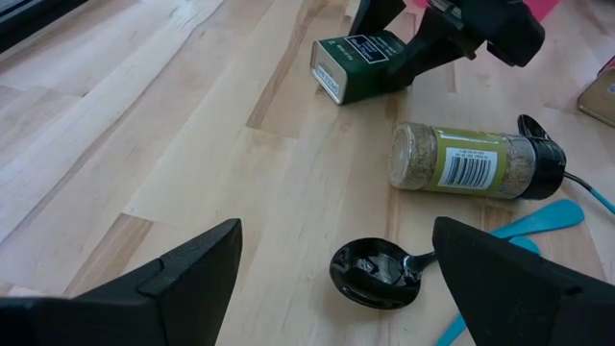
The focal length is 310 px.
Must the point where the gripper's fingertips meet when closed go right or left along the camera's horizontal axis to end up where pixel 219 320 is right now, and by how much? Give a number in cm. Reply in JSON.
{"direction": "left", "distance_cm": 3.6}

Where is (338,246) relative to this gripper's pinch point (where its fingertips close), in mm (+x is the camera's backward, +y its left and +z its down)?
(-82, -7, 24)

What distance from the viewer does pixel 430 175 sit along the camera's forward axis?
0.642 feet

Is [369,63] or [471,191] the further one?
[369,63]

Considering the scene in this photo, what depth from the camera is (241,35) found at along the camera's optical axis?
1.065 ft

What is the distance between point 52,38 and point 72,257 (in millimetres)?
236

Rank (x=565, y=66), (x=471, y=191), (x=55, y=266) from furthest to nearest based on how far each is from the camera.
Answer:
1. (x=565, y=66)
2. (x=471, y=191)
3. (x=55, y=266)

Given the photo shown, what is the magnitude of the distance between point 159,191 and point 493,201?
23.3 centimetres

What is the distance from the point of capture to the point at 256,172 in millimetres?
220

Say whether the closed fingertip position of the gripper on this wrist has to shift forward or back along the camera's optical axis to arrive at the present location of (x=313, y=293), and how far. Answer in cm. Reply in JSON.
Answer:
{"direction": "forward", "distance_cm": 6.3}

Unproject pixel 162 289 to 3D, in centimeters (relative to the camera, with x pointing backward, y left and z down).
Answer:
(-6.1, 2.9, 2.2)

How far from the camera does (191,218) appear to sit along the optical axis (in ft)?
0.632

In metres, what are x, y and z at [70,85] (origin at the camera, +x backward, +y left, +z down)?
(-0.254, 0.197, -0.075)

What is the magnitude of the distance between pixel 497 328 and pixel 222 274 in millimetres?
73

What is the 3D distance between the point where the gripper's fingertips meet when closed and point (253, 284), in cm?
8.6

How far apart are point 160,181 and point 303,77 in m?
0.158

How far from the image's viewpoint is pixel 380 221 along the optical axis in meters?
0.206

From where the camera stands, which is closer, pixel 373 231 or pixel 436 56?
pixel 373 231

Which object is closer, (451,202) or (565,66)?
(451,202)

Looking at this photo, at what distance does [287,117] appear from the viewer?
0.842 ft

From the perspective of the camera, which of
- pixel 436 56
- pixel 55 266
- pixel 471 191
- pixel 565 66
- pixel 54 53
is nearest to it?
pixel 55 266

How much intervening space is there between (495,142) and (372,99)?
0.116m

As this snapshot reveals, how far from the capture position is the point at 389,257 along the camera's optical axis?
0.170 meters

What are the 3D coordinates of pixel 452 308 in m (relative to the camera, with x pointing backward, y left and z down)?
(-0.175, -0.080, 0.075)

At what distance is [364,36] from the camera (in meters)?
0.283

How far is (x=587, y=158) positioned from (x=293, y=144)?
253 mm

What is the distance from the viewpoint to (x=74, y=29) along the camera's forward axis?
0.301m
